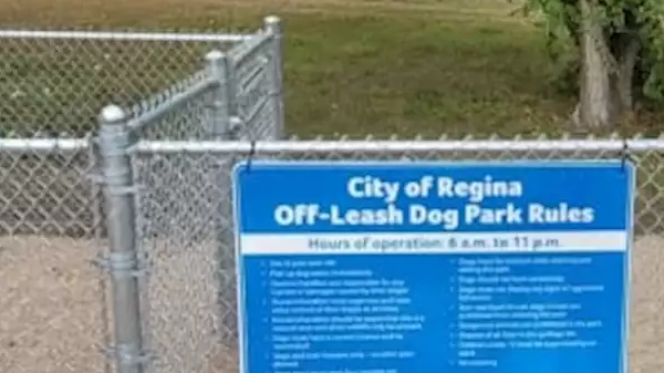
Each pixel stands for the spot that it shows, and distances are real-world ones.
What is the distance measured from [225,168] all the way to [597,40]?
599 cm

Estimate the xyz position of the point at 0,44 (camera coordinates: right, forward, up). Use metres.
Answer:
(-4.26, 13.20, 1.82)

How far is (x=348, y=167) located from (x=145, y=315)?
76 centimetres

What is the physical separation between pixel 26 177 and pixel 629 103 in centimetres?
544

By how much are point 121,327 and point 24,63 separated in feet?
32.7

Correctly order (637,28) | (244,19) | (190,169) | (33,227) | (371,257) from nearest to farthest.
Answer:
(371,257)
(190,169)
(33,227)
(637,28)
(244,19)

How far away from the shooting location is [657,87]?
9.10 m

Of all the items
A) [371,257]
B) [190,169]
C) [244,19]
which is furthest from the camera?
[244,19]

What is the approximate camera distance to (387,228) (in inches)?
113

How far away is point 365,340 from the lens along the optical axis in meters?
2.98

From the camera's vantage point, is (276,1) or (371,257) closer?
(371,257)

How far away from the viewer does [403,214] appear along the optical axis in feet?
9.36

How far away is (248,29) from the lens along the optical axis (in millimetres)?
17273

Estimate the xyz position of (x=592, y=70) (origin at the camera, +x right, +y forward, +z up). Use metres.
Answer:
(2.32, 9.38, 1.04)

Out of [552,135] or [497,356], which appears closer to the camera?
[497,356]

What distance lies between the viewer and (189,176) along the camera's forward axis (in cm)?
371

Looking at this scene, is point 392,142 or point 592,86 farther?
point 592,86

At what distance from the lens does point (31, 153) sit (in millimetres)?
2934

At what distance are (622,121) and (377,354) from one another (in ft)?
23.3

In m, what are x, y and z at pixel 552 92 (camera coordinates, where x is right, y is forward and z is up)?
(2.36, 11.26, 1.01)

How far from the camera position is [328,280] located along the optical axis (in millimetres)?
2919

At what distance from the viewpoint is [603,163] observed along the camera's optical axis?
2.84m

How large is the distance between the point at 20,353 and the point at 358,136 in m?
5.13
